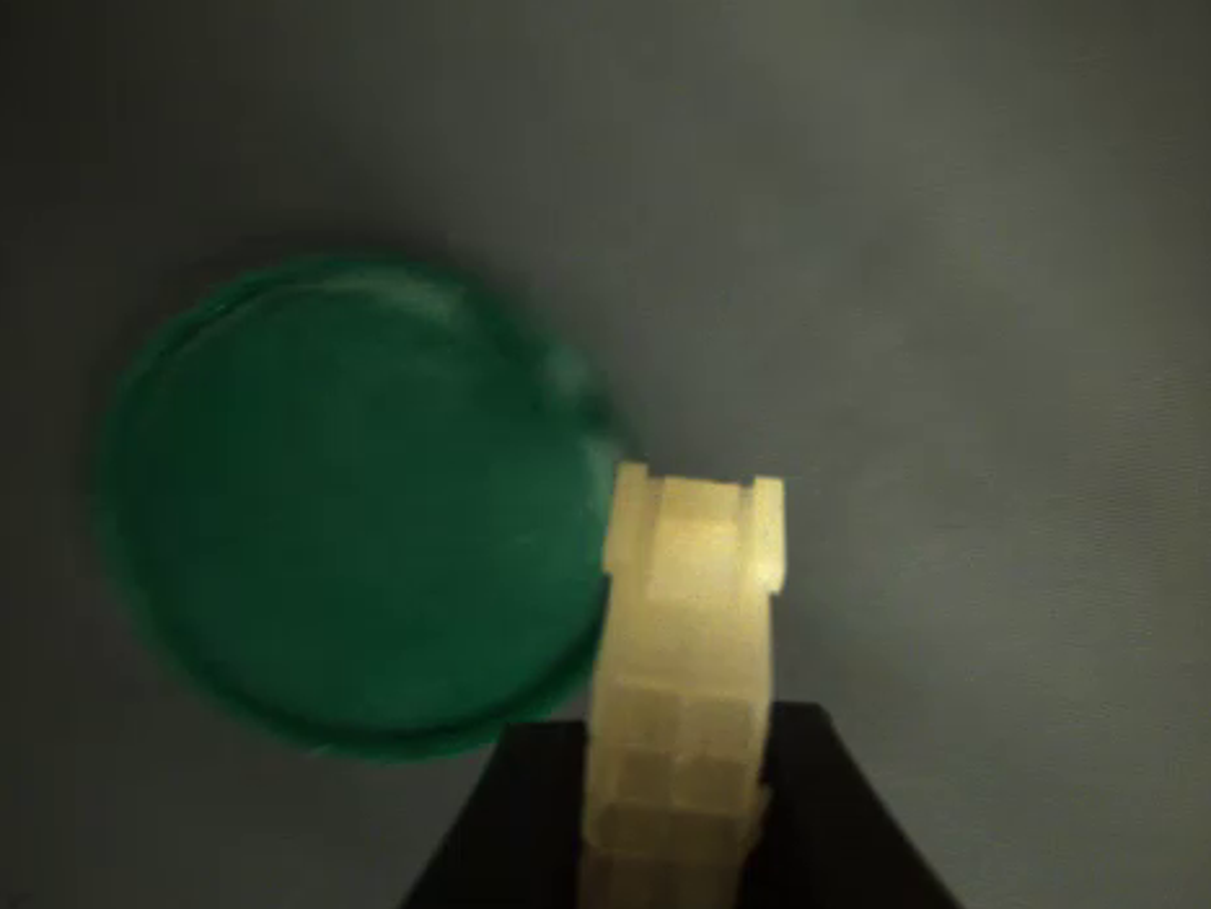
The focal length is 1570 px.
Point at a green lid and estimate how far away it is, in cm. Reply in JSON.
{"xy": [358, 467], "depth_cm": 22.2}
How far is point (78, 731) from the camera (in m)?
0.234
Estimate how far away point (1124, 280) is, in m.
0.219
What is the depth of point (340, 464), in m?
0.221
